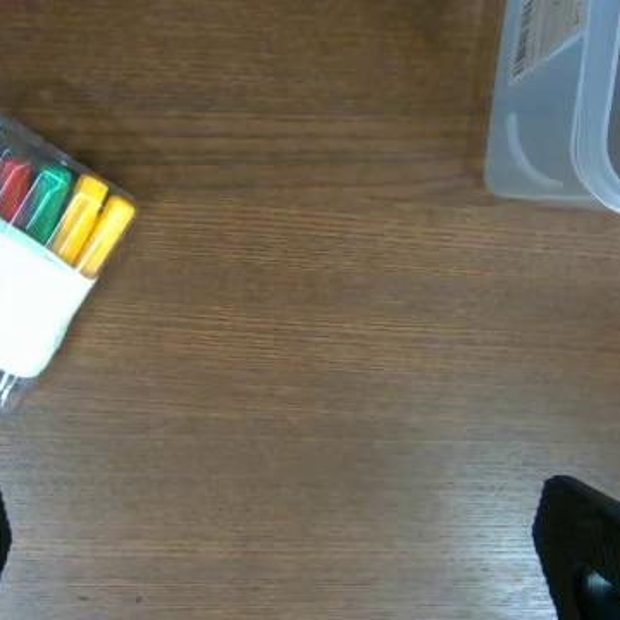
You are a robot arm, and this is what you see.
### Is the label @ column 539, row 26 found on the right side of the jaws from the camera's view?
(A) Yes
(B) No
A

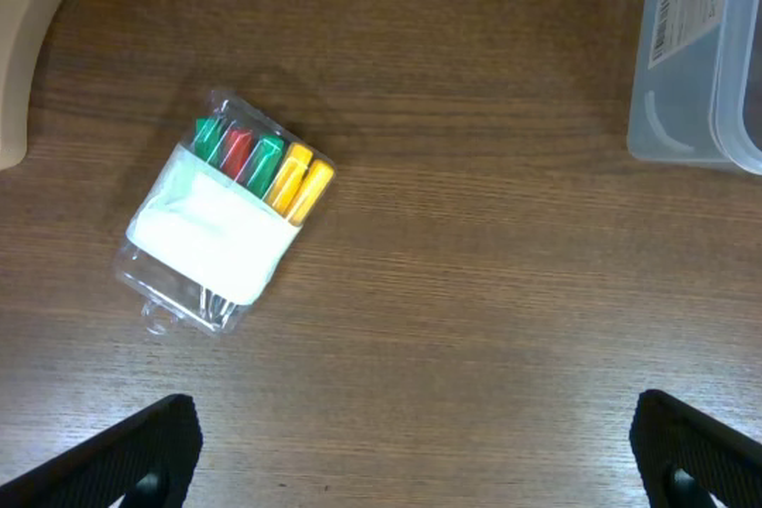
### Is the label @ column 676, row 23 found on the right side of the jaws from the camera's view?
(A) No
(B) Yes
B

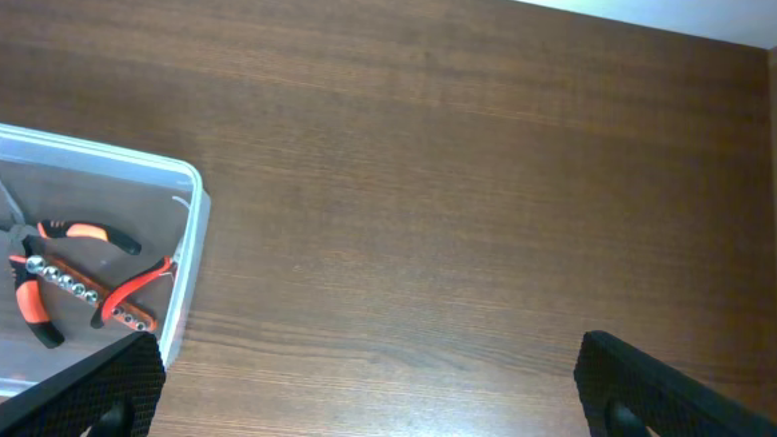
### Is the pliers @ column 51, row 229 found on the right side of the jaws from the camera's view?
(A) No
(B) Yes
A

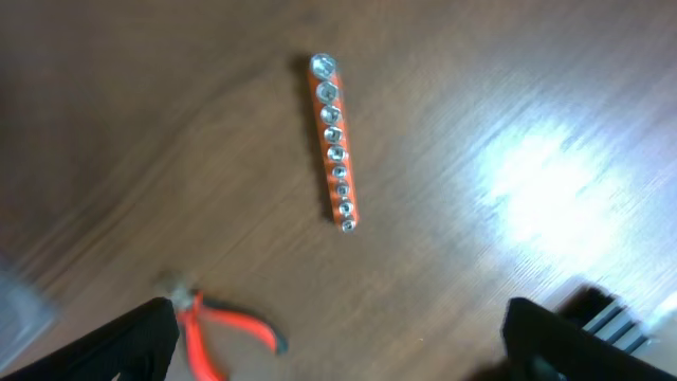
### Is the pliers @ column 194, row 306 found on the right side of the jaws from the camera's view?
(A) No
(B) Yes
A

